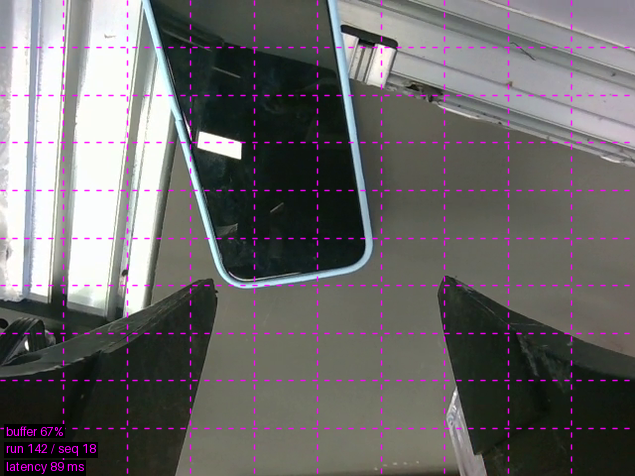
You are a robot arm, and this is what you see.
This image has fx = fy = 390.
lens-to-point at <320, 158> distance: 17 centimetres.
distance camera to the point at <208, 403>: 23 centimetres.
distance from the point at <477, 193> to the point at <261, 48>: 12 centimetres.
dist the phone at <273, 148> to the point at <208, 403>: 15 centimetres.
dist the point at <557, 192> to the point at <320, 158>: 12 centimetres.
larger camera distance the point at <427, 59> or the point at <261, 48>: The point at <427, 59>.
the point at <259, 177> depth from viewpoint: 17 centimetres.
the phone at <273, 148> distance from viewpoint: 17 centimetres.
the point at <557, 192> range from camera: 19 centimetres.
